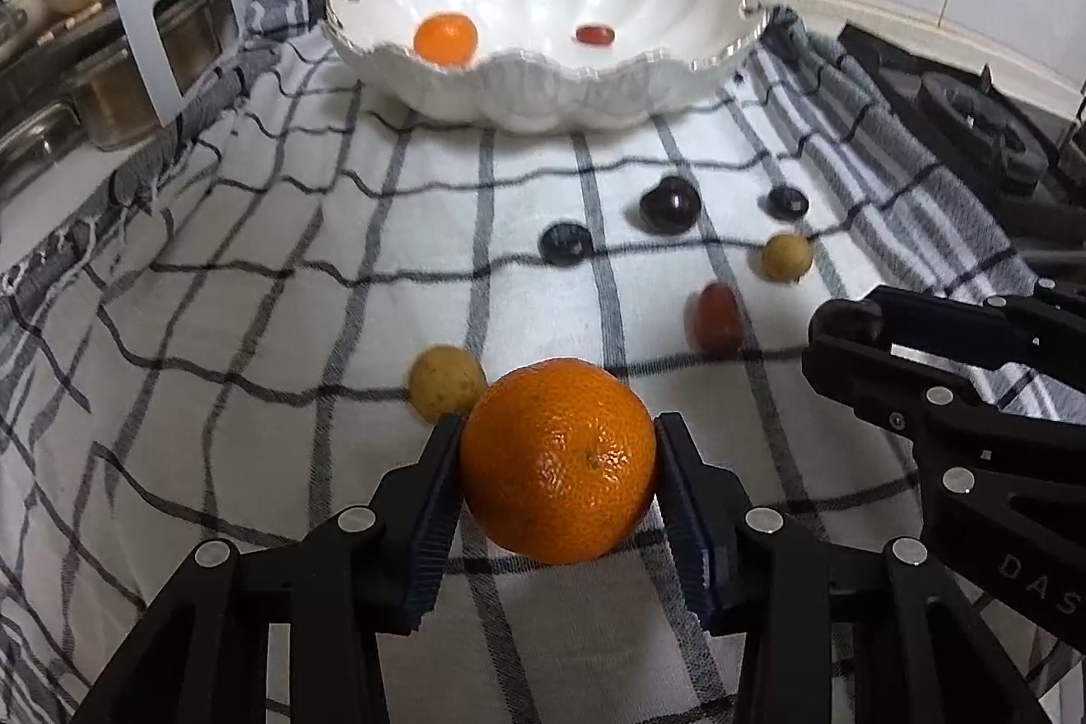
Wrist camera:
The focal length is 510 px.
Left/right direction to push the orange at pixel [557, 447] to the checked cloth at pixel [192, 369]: left.
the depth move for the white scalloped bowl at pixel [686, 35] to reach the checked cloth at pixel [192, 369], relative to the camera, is closer
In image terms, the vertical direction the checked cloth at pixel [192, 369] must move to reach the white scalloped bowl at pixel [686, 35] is up.
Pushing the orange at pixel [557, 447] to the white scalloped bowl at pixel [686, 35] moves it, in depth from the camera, farther
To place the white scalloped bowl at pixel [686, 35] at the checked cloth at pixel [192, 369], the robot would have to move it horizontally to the left in the image.
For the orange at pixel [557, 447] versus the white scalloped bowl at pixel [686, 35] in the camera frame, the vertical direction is down.
